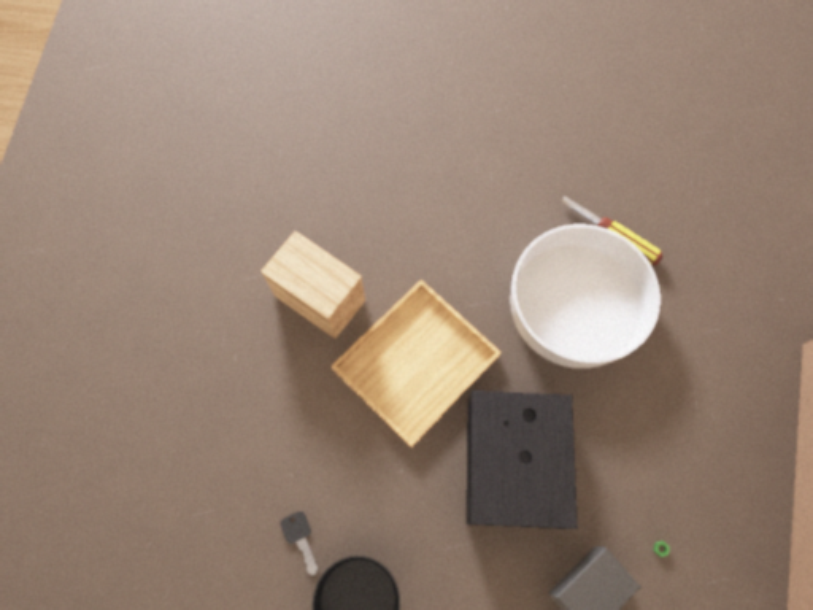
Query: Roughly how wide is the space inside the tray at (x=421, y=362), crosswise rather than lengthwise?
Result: 8.5 centimeters
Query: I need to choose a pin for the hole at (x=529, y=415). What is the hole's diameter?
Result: 1.1 centimeters
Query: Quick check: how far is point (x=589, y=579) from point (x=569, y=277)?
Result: 23.9 centimeters
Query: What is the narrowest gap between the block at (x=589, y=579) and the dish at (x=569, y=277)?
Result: 13.4 centimeters
